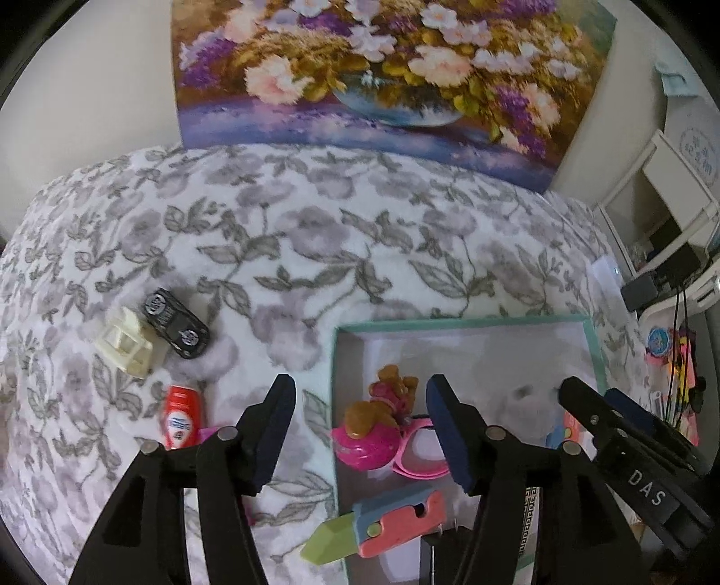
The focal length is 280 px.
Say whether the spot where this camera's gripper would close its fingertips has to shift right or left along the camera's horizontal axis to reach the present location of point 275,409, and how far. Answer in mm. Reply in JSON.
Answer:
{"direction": "left", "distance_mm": 28}

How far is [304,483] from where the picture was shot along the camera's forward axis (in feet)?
0.562

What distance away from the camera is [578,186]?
426 mm

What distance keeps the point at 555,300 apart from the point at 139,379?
1.474ft

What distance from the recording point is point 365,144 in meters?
0.331

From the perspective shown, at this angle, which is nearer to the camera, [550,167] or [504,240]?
[504,240]

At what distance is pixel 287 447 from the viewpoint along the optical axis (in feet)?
0.594

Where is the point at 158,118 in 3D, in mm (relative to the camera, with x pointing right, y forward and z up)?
(-318, 271, 303)

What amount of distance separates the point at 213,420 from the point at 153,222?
0.235 meters

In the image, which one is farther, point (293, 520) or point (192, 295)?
point (192, 295)

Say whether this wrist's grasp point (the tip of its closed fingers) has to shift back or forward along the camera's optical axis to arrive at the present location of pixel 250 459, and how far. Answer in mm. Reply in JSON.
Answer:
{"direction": "back", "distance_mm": 66}

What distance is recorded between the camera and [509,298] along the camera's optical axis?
0.870 feet

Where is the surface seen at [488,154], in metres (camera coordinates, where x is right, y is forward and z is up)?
(0.191, 0.330, 0.230)

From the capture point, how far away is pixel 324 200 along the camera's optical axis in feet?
0.926

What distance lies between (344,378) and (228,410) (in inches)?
3.71

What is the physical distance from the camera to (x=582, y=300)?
28.9 centimetres

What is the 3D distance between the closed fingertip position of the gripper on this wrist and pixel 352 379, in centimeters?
7.9

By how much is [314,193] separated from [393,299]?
150 millimetres

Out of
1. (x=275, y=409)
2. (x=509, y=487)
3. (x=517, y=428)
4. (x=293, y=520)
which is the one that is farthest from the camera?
(x=517, y=428)

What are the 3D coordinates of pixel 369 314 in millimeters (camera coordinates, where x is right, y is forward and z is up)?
(9, 234, -4)

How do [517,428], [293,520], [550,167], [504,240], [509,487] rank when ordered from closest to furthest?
[509,487] < [293,520] < [517,428] < [504,240] < [550,167]

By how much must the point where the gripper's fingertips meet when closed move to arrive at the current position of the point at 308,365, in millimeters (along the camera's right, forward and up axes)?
(-39, 79, -9)

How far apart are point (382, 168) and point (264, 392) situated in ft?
0.960

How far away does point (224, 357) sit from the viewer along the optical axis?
20.2 cm

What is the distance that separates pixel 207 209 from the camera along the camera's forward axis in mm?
260

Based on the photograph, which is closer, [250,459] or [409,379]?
[250,459]

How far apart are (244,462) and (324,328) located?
16.2 cm
